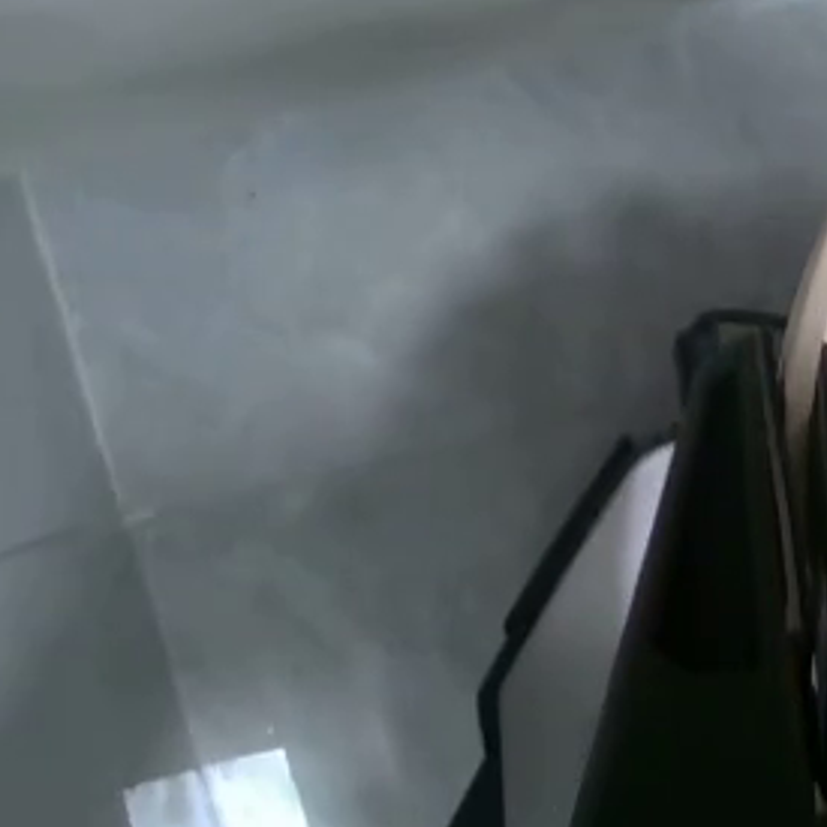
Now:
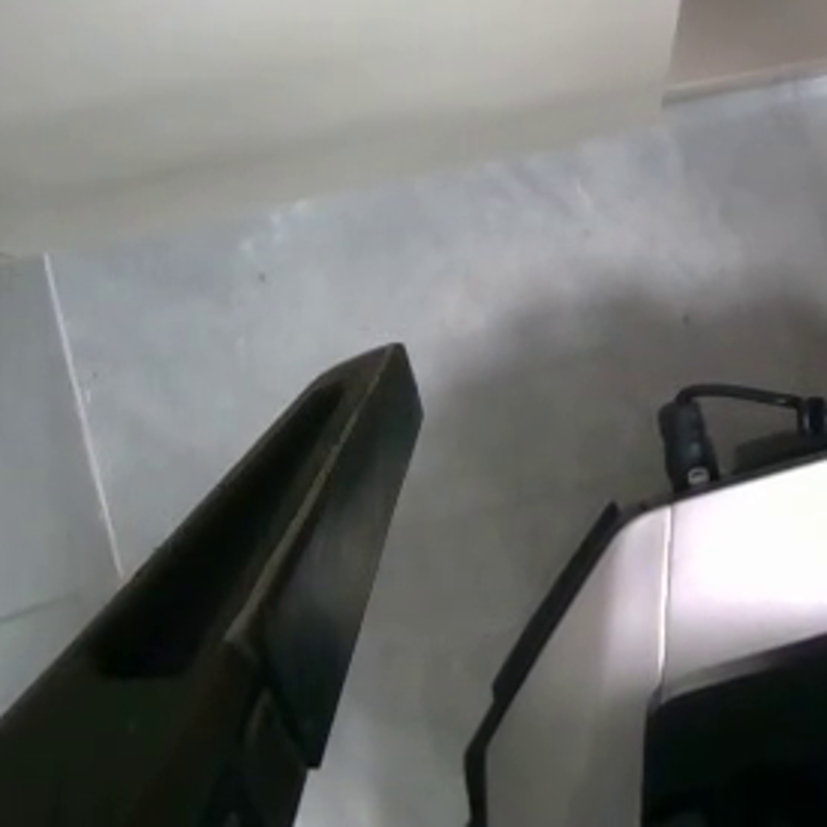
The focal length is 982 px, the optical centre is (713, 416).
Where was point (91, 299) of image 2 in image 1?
[76, 218]
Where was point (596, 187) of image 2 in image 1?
[605, 95]
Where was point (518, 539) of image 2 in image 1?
[529, 466]
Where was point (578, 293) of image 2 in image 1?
[587, 208]
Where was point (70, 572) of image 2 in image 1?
[71, 504]
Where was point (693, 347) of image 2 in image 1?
[708, 265]
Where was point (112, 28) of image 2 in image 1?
out of view
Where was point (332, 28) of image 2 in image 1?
out of view
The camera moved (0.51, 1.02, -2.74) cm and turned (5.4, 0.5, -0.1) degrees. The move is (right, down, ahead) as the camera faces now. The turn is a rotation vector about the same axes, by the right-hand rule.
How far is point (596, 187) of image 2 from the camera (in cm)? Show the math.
Match in image 1: (605, 95)
Lens distortion: small
Corrected for the turn = (605, 95) rotated by (-5.4, -0.5, 0.1) degrees = (600, 194)
Shift in y = 194 - 187 = 7 px, too small to triangulate
Depth ~ 72.3 cm
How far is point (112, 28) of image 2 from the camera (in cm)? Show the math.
Match in image 1: out of view, so can't triangulate
Depth ~ 33.6 cm
